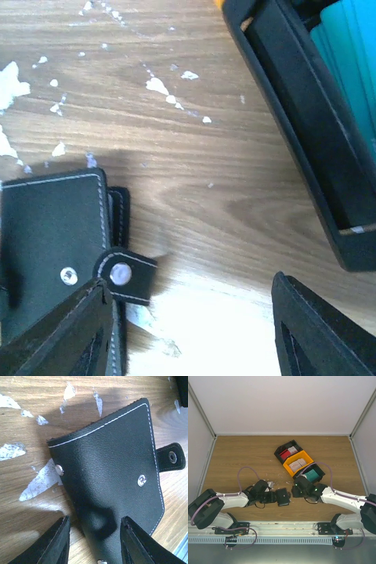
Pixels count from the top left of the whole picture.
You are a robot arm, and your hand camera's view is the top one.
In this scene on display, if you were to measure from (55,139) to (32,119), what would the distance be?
0.074 feet

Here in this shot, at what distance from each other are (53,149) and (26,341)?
0.479 ft

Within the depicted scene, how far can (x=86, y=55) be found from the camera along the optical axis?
183 millimetres

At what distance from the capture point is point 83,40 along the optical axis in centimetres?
18.4

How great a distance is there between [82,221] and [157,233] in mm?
39

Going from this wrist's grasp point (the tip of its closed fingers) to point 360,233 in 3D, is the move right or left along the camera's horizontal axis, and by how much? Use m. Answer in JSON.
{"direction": "right", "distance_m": 0.057}

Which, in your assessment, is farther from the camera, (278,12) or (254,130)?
(254,130)

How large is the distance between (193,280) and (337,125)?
3.95 inches

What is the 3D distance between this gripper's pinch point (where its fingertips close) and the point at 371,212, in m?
0.065

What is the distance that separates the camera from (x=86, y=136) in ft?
0.590

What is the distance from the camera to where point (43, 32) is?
0.192 metres

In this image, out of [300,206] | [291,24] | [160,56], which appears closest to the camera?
[291,24]

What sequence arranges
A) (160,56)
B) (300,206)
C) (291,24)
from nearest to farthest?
(291,24)
(300,206)
(160,56)

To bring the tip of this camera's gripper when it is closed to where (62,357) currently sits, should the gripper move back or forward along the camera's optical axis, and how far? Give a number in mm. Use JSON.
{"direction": "back", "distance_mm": 30}

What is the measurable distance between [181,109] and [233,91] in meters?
0.029

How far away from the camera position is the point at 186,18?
0.167 metres

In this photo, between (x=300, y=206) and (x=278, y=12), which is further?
(x=300, y=206)

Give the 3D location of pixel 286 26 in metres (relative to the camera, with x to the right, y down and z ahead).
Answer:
(0.035, -0.058, 0.109)

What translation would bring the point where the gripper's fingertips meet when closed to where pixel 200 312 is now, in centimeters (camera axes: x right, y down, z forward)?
(0.5, 3.0, 6.1)

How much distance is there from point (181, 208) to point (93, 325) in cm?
8.6

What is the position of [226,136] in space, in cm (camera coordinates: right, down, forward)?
(2.0, -2.6, 15.8)

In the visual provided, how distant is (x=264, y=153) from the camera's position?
0.152m

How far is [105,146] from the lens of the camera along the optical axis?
176mm

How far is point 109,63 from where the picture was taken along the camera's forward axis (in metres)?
0.178

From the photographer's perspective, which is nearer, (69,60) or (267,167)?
(267,167)

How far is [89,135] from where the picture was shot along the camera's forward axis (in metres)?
0.179

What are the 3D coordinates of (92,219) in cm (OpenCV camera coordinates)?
(-4.6, 1.5, 14.8)
